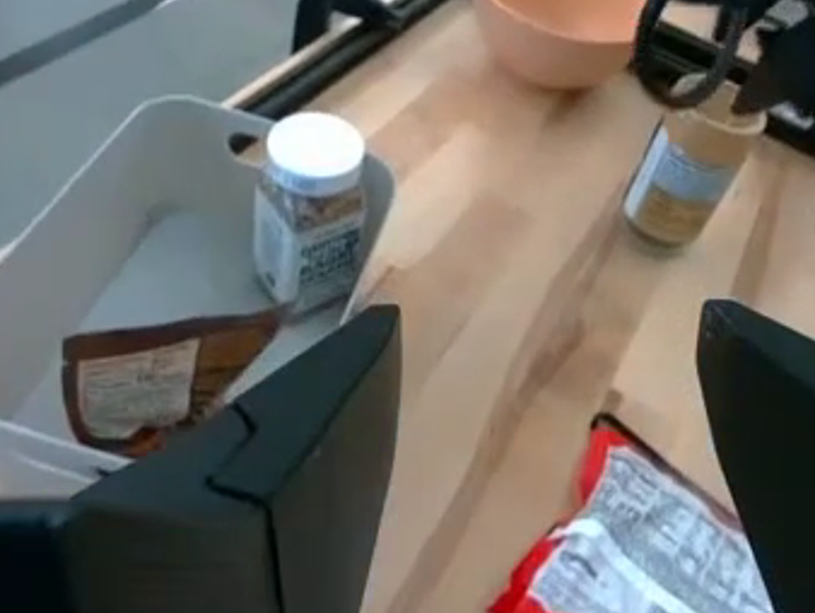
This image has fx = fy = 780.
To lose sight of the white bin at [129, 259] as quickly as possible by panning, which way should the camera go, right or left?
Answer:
right
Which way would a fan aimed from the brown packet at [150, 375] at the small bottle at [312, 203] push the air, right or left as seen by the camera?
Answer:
right
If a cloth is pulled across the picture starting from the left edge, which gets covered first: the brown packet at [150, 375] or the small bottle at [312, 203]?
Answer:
the brown packet
